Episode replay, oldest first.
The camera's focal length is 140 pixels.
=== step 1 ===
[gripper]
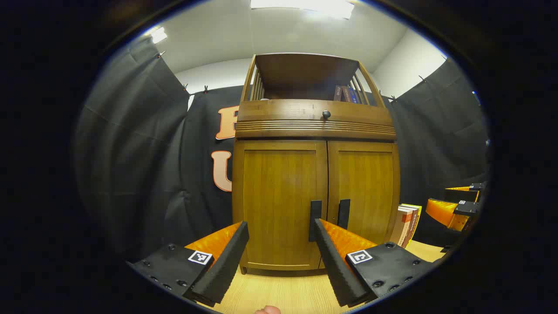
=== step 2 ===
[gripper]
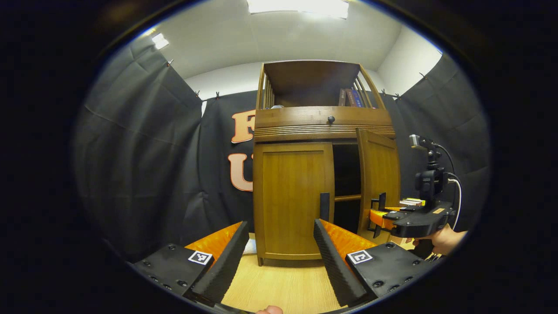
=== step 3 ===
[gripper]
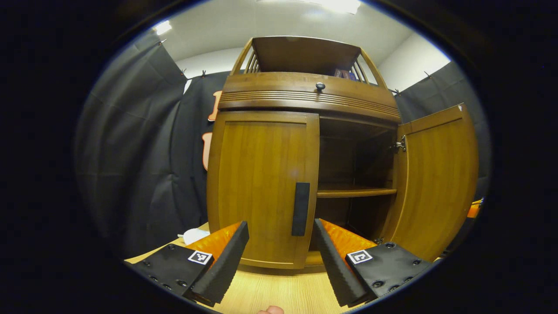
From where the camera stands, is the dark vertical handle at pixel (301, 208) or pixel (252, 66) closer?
Pretty sure it's the dark vertical handle at pixel (301, 208).
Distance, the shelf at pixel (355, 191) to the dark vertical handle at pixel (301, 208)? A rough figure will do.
Roughly 188 mm in a straight line.
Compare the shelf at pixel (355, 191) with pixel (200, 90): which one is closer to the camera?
Should be the shelf at pixel (355, 191).
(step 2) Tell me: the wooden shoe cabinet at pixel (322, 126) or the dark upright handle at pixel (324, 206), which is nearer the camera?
That would be the dark upright handle.
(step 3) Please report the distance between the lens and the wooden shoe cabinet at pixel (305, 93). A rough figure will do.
I'd say 346 mm.
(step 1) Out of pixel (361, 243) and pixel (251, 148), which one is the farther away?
Pixel (251, 148), by depth.
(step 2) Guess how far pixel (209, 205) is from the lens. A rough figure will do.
I'd estimate 978 mm.
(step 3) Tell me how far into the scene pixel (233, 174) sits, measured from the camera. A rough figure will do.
Roughly 336 mm.
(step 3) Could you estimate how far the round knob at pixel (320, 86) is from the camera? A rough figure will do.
I'd say 325 mm.
